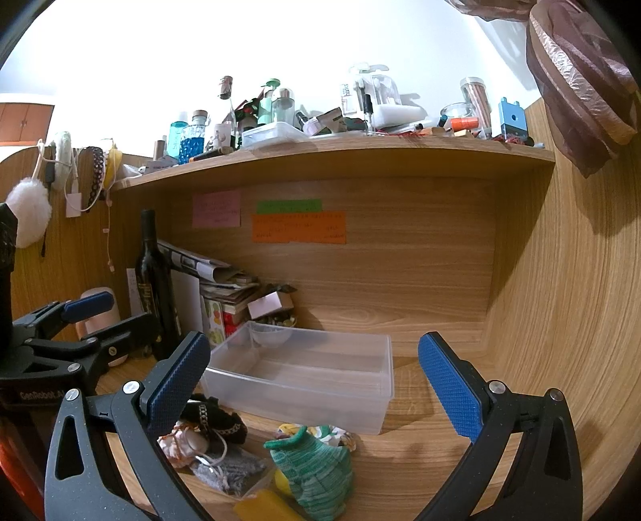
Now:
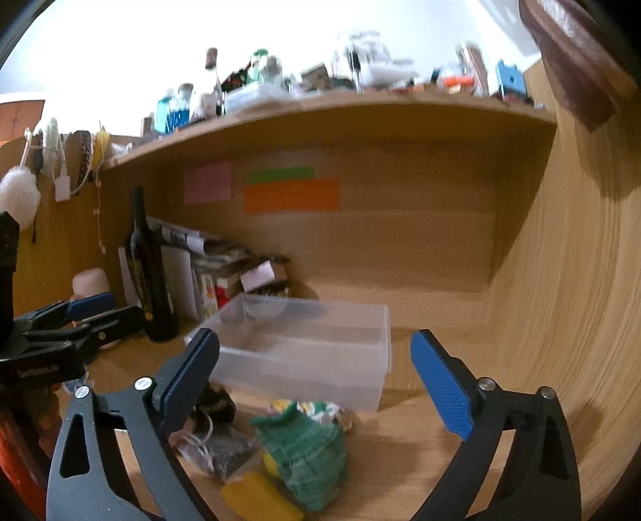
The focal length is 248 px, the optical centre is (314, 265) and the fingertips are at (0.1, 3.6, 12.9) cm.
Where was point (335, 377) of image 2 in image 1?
[339, 403]
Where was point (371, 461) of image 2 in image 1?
[374, 480]
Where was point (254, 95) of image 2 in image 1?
[271, 133]
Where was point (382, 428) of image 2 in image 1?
[385, 450]
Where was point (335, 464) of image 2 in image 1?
[343, 482]
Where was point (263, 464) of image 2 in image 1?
[274, 483]
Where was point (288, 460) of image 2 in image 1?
[300, 478]
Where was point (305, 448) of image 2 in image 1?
[316, 468]
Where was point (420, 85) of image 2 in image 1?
[429, 129]
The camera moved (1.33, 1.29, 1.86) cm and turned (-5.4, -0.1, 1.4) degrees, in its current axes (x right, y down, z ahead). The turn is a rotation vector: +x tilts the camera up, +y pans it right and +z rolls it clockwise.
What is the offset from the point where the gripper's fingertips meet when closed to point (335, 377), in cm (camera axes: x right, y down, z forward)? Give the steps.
In image 1: (339, 403)
Lens distortion: too large to triangulate
Depth by eye ≈ 24.6 cm
Right of the camera ≈ 2.2 cm
Down from the camera ≈ 12.0 cm
From the fingertips = (right, down, depth) − fingertips = (2.2, 12.0, 24.6) − (0.1, 3.6, 12.9) = (2.1, 8.4, 11.7) cm
Between the fingers? no
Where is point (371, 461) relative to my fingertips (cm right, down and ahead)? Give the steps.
In image 1: (374, 480)
Lens distortion: too large to triangulate
Depth by eye ≈ 18.7 cm
Right of the camera ≈ 5.7 cm
Down from the camera ≈ 19.8 cm
From the fingertips = (right, down, depth) − fingertips = (5.7, 19.8, 18.7) − (0.1, 3.6, 12.9) = (5.6, 16.2, 5.8) cm
Between the fingers? no
